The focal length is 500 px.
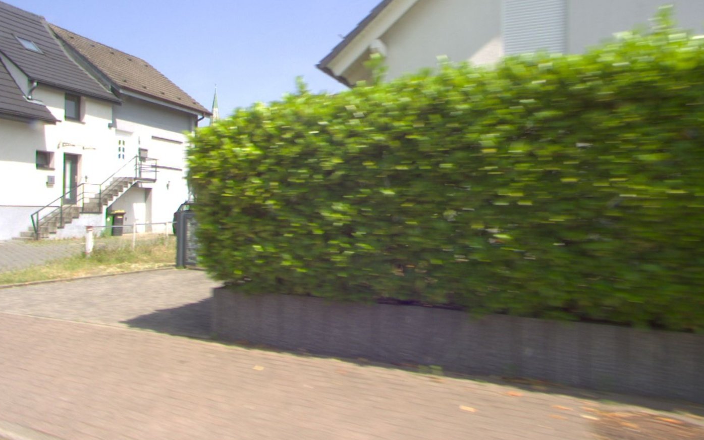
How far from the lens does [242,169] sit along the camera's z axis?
16.3ft

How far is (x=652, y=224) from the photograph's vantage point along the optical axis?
11.7 ft

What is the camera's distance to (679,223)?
350cm

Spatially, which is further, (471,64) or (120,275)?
(120,275)

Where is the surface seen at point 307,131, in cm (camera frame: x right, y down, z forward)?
(-42, -79, 461)

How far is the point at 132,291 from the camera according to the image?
852 centimetres

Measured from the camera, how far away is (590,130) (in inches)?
144

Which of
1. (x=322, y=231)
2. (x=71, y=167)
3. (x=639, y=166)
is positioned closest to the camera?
(x=639, y=166)

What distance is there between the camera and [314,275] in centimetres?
477

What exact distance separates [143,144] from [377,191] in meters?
21.5

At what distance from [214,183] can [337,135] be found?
1505 millimetres

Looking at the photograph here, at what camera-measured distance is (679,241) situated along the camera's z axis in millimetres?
3599

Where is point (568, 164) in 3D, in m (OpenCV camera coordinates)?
(1.62, -0.41, 3.74)

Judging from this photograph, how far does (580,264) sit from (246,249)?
3086mm

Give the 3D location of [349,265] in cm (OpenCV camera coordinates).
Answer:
(-2, 39, 455)

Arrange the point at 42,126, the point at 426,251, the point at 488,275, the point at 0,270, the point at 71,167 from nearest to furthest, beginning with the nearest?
the point at 488,275
the point at 426,251
the point at 0,270
the point at 42,126
the point at 71,167

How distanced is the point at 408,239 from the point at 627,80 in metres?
2.03

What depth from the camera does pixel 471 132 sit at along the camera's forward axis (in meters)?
3.98

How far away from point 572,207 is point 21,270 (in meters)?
10.6

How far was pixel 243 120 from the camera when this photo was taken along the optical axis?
5026mm

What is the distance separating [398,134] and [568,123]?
134cm

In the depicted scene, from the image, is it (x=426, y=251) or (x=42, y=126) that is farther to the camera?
(x=42, y=126)

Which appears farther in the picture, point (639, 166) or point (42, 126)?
point (42, 126)
